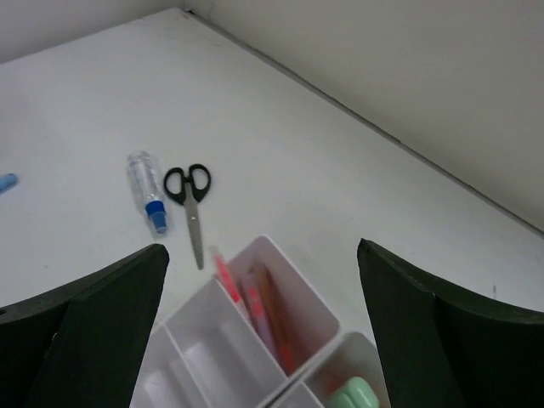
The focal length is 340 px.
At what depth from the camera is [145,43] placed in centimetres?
67.8

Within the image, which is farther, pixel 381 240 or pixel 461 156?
pixel 461 156

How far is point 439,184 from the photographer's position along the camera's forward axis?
479mm

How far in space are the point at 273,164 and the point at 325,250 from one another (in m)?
0.15

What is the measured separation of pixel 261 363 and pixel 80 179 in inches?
14.35

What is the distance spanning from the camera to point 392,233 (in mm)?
427

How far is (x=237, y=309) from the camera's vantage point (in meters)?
0.25

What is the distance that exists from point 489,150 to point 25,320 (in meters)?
0.52

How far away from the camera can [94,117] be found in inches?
21.13

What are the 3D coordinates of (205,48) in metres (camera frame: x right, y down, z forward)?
(-0.138, -0.318, 0.675)

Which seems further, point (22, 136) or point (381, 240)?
point (22, 136)

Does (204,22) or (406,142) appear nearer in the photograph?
(406,142)

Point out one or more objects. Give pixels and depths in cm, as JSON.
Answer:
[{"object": "green highlighter", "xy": [353, 394], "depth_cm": 21.1}]

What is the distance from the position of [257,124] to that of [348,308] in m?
0.32

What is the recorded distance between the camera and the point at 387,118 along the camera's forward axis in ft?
1.79

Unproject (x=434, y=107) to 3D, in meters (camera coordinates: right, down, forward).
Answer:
(0.229, -0.141, 0.474)

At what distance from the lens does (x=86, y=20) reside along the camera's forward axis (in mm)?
697

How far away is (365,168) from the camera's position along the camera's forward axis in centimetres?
49.4
